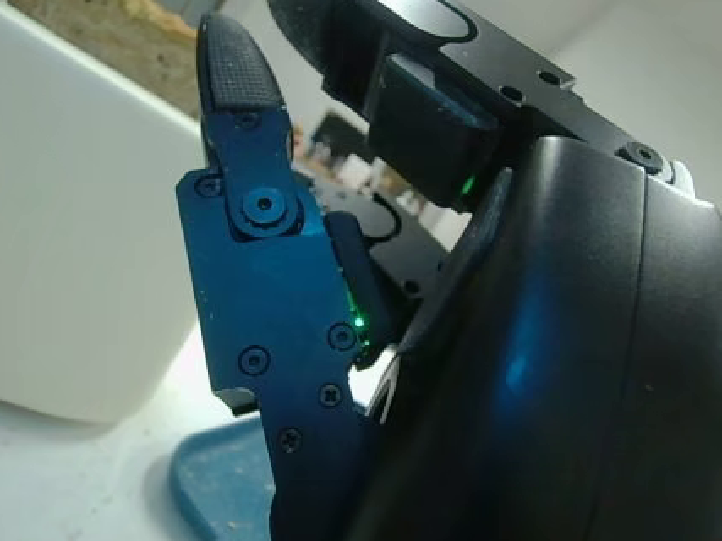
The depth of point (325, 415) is 3.2 in.
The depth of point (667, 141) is 129.3 in.
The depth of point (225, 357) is 3.2 in.
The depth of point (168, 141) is 9.0 in.
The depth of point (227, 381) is 3.2 in.
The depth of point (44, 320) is 9.5 in.
